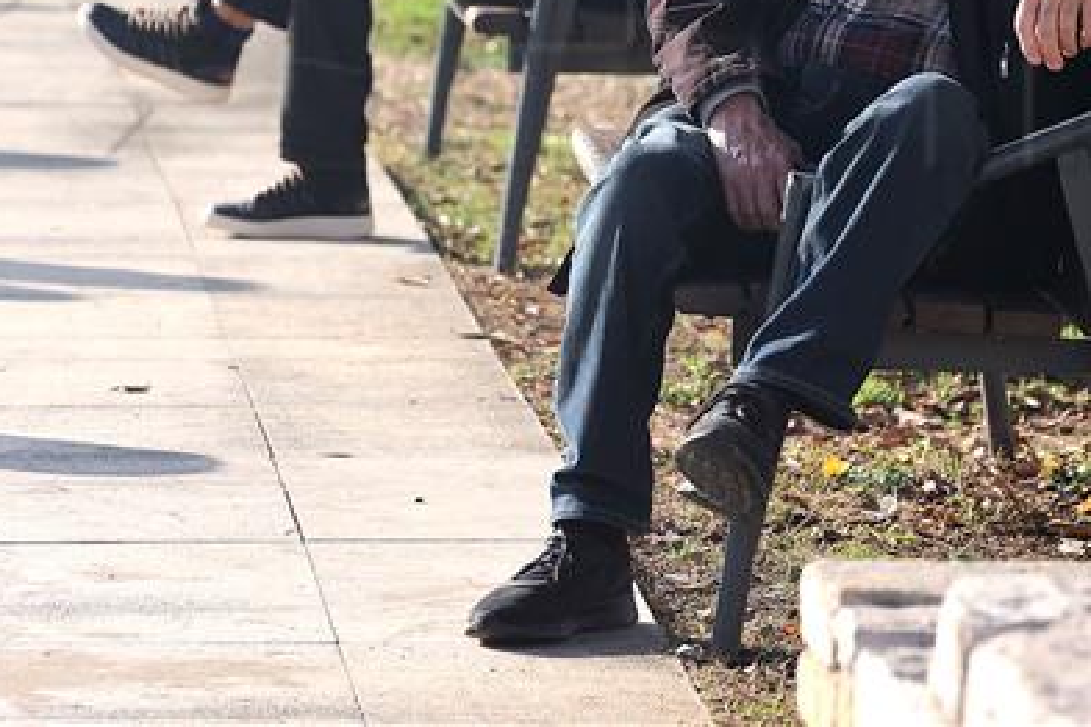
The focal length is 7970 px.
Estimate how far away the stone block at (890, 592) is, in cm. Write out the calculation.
Opposite edges: (801, 573), (958, 573)
True size ≈ 18.5 cm
Size in pixels = 958 − 801 = 157 px
Depth = focal length × true size / size in pixels = 7970 × 18.5 / 157 = 939.1 cm
